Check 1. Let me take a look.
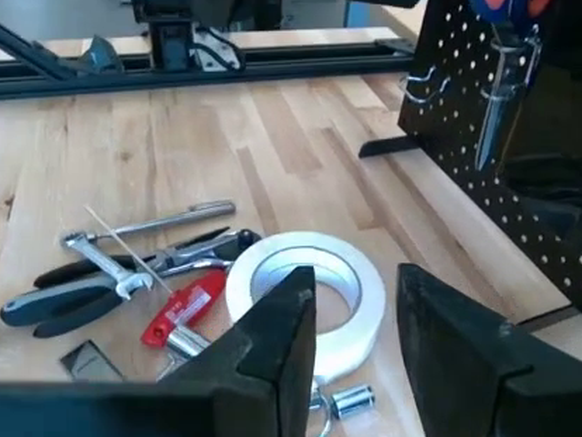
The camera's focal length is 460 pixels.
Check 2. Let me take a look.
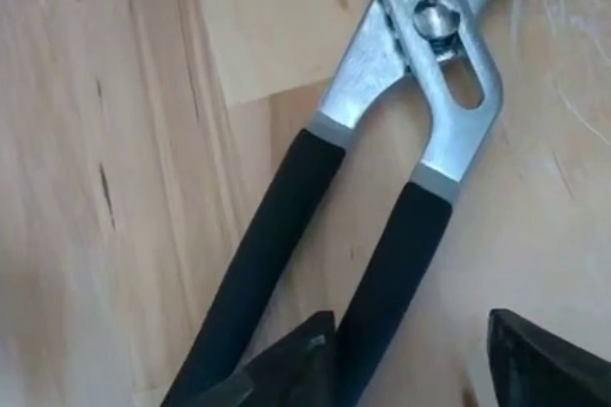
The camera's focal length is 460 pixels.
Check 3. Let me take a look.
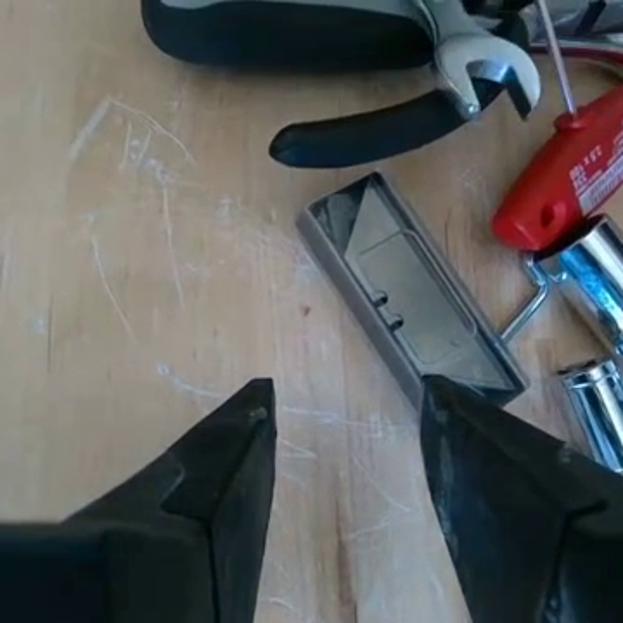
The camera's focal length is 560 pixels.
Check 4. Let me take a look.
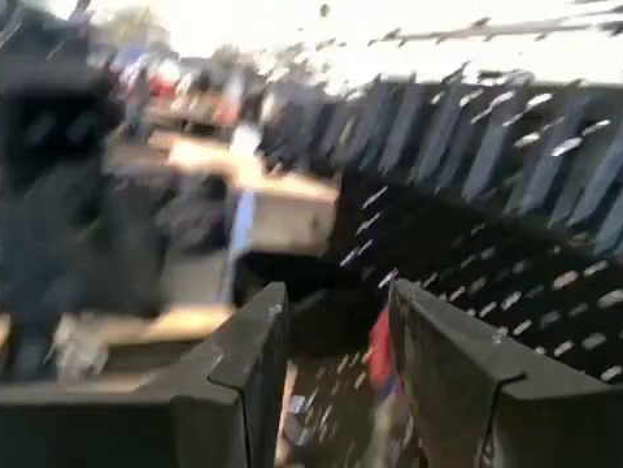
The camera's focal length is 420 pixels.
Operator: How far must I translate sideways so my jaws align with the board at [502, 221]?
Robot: 0.130 metres to the right.
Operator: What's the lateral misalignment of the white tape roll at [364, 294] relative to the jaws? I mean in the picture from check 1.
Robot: Close to 0.026 metres to the right.
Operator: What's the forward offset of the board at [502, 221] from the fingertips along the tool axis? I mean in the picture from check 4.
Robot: Around 0.171 metres forward.
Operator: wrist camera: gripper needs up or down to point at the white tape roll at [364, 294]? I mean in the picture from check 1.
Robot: That's a move down.
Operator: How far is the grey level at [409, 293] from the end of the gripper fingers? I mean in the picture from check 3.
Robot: Around 0.037 metres to the grey level at [409, 293].
